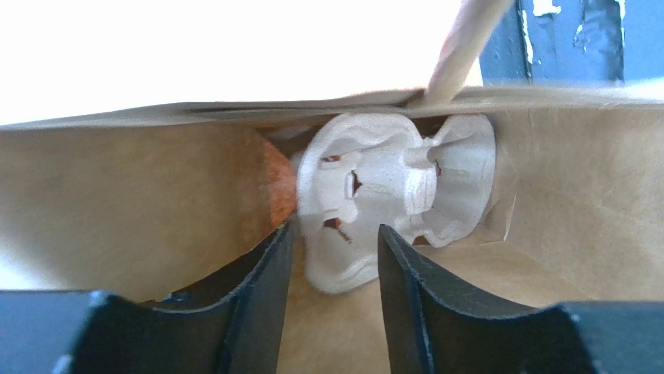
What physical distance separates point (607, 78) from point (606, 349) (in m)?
0.313

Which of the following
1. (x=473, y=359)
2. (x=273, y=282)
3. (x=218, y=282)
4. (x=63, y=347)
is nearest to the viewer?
(x=63, y=347)

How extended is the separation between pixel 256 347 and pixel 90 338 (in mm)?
56

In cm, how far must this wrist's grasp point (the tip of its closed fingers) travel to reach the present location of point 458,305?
8.8

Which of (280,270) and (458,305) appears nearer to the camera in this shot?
(458,305)

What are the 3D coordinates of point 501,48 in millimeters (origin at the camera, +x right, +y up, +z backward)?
(138, 119, -280)

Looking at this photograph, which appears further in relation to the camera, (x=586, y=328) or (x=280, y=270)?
(x=280, y=270)

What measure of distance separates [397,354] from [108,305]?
0.282 ft

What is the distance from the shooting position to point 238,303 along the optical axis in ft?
0.230

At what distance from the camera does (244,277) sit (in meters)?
0.087

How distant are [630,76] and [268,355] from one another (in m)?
0.318

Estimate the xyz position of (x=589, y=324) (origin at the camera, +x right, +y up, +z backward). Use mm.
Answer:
(24, -13, -31)

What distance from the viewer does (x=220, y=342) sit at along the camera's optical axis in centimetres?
5.8

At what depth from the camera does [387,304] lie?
4.60 inches

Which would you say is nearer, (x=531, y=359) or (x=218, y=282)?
(x=531, y=359)

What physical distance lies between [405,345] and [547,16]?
0.952ft

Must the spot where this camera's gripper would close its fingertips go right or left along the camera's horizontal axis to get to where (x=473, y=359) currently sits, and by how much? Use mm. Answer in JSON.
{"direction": "right", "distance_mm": 22}

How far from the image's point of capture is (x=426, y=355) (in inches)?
2.72

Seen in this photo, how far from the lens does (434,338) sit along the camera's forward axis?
0.064 m

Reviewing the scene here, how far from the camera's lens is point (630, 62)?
0.250 meters

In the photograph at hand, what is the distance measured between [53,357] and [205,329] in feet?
0.078

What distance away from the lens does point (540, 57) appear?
0.902 ft

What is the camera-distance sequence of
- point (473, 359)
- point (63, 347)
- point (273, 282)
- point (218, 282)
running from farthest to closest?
1. point (273, 282)
2. point (218, 282)
3. point (473, 359)
4. point (63, 347)

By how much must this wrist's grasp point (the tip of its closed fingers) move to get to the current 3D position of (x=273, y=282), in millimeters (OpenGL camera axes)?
(-19, -9, 46)

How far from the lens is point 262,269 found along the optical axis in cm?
9.2

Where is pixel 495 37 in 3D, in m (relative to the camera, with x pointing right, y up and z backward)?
(0.133, 0.127, -0.279)
